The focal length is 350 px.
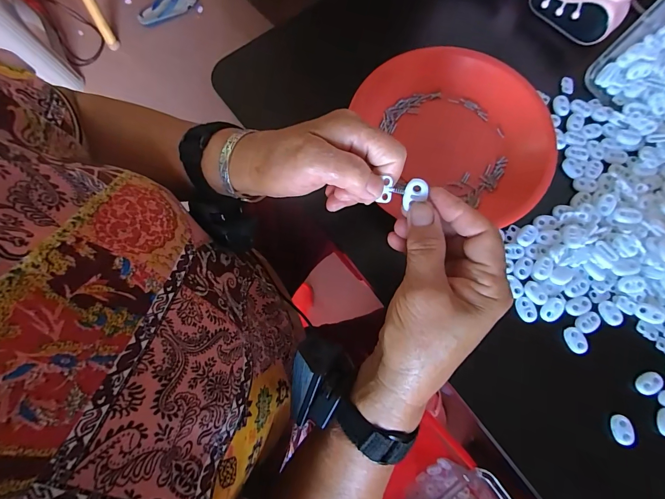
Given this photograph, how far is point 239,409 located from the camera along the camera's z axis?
21.9 cm

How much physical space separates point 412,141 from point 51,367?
36.0 centimetres

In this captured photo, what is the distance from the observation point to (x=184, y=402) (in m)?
0.193

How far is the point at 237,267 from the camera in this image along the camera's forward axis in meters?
0.313

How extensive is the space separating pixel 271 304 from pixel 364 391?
5.53 inches

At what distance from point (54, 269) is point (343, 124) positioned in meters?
0.177

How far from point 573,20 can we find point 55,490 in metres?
0.549

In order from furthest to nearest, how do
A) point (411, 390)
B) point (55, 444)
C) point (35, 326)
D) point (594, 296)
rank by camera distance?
point (594, 296)
point (411, 390)
point (35, 326)
point (55, 444)

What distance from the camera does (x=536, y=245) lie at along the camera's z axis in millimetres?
326

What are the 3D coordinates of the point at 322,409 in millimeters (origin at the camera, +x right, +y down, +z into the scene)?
(-7, 112, 243)

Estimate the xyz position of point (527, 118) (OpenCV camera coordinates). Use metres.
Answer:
(0.196, -0.132, 0.353)

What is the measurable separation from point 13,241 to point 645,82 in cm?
52.4

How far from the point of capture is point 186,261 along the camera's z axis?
0.800 feet

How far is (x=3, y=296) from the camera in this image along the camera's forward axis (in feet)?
0.516

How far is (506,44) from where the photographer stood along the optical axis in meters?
0.429

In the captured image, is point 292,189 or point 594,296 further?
point 594,296

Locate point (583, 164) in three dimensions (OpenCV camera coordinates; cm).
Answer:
(25.1, -8.5, 35.0)

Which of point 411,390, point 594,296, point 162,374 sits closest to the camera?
point 162,374

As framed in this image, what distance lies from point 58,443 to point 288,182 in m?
0.169

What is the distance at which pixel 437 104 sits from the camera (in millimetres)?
373

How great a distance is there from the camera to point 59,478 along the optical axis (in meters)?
0.139

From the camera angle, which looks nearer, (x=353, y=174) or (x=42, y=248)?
(x=42, y=248)

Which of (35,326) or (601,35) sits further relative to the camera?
(601,35)
